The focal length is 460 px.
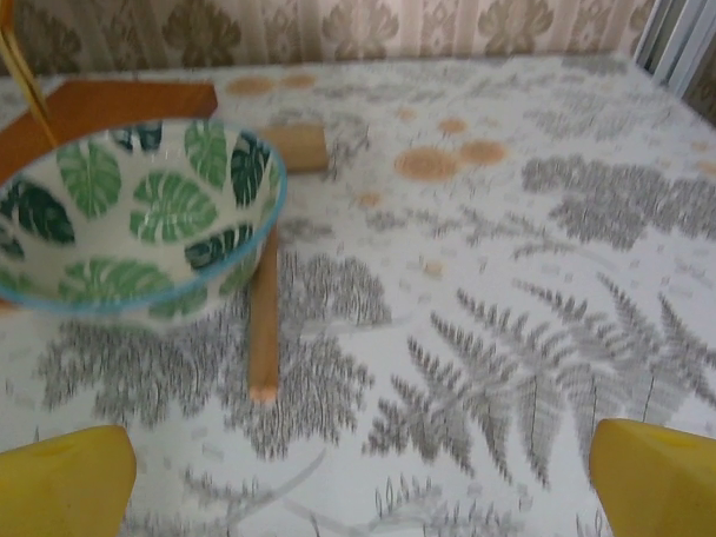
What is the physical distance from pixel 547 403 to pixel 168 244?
0.19m

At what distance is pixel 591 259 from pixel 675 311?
0.04m

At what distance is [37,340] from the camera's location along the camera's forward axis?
204mm

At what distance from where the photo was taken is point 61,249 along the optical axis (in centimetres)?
20.5

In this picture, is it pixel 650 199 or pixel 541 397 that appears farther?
pixel 650 199

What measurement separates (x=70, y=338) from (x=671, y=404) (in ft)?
0.84

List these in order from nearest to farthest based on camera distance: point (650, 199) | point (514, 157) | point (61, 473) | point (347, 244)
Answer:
point (61, 473), point (347, 244), point (650, 199), point (514, 157)

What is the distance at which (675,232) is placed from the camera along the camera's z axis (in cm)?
24.9

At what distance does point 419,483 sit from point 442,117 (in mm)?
265

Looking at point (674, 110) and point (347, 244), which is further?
point (674, 110)

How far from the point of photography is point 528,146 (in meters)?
0.31

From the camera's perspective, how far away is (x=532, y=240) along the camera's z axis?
0.25 meters

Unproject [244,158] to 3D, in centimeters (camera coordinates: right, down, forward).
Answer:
(-5.5, -5.3, 22.1)

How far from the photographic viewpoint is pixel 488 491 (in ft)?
0.52

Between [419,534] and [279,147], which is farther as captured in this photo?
[279,147]

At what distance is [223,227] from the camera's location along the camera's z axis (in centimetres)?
23.6

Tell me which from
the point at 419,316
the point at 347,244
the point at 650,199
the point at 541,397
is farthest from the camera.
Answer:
the point at 650,199

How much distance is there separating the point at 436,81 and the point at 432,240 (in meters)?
0.20

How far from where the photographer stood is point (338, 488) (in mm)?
159

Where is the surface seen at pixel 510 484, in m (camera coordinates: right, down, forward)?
(0.053, 0.075, 0.158)

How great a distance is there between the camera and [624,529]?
8.4 centimetres

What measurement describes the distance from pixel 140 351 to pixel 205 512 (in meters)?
0.08

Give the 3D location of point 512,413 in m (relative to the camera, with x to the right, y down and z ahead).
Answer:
(0.060, 0.056, 0.177)
